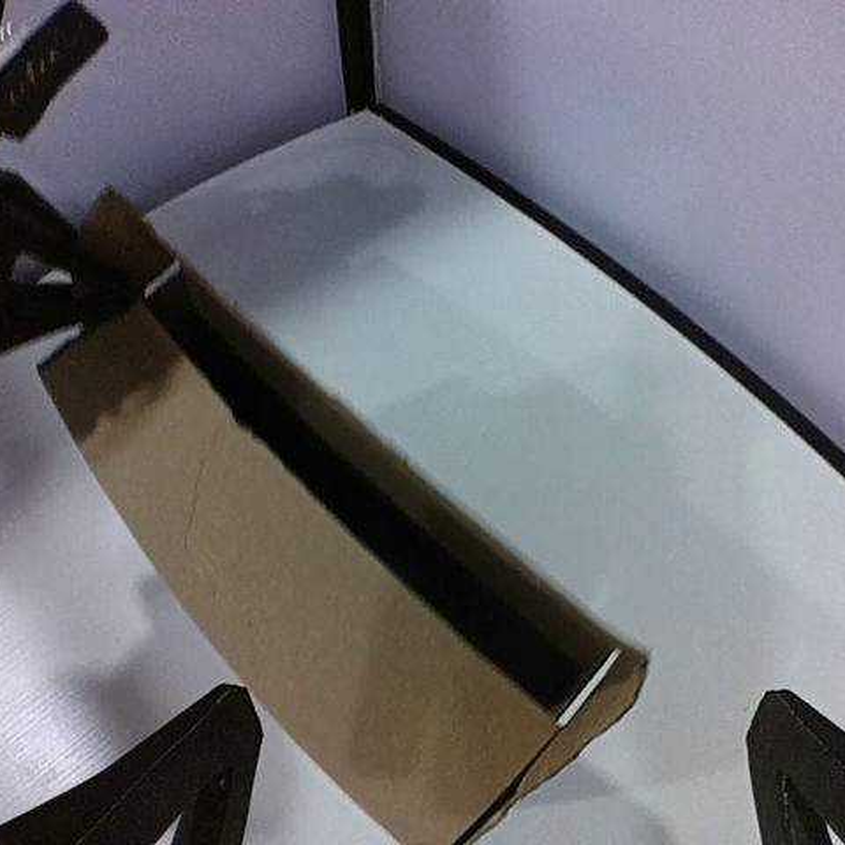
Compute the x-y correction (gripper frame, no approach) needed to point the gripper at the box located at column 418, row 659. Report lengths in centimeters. 2.7 cm left, 4.9 cm down.
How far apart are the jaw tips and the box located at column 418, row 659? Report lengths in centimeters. About 8.2 cm.
